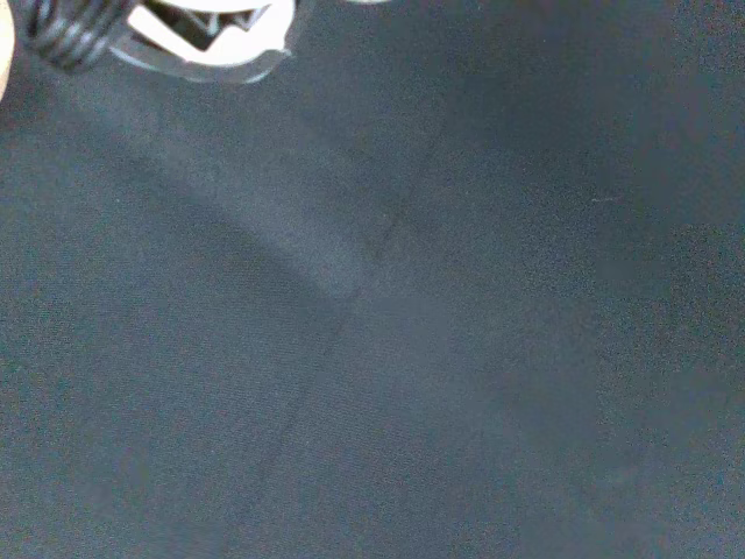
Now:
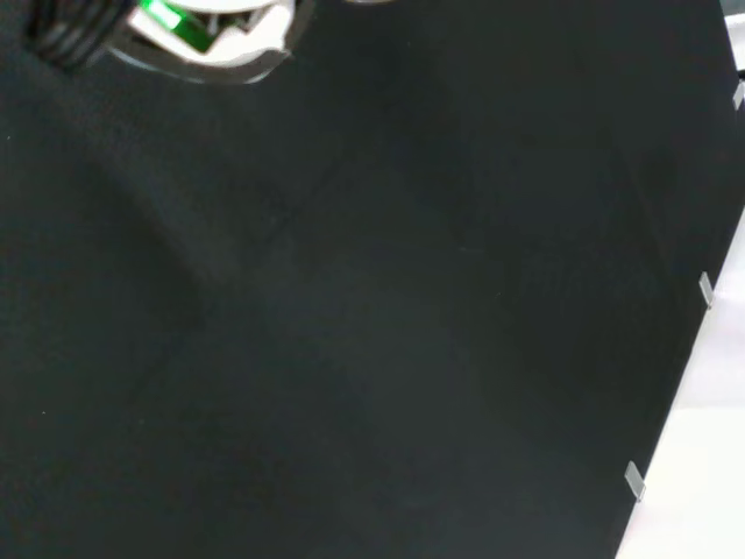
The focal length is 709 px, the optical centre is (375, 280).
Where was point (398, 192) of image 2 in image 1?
[509, 160]
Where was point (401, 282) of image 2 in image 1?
[536, 251]
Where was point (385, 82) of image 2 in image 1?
[465, 53]
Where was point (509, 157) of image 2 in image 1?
[622, 94]
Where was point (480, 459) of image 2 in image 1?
[680, 421]
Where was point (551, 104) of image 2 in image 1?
[654, 26]
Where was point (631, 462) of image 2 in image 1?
out of view
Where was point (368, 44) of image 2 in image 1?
[437, 22]
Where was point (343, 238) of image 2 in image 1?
[462, 220]
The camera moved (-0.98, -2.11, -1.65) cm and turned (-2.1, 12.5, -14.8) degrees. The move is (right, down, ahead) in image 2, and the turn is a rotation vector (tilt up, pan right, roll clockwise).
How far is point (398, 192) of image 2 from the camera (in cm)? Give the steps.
Match in image 1: (509, 160)
Lens distortion: small
With the camera's turn undone = (509, 160) rotated by (2.1, -12.5, 14.8) degrees = (384, 154)
Shift in y = 154 − 192 = -38 px
Pixels from centre = 154 − 280 = -126 px
Depth = (focal length × move down − pixels from centre × move ahead) ÷ shift = (709 × (-2.11) − (-126) × (-1.65)) ÷ (-38) = (-1495.99 − 207.9) ÷ (-38) = -1703.89 ÷ (-38) = 44.8 cm
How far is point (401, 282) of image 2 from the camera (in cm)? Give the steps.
Match in image 1: (536, 251)
Lens distortion: small
With the camera's turn undone = (536, 251) rotated by (2.1, -12.5, 14.8) degrees = (386, 248)
Shift in y = 248 − 282 = -34 px
Pixels from centre = 248 − 280 = -32 px
Depth = (focal length × move down − pixels from centre × move ahead) ÷ shift = (709 × (-2.11) − (-32) × (-1.65)) ÷ (-34) = (-1495.99 − 52.8) ÷ (-34) = -1548.79 ÷ (-34) = 45.6 cm
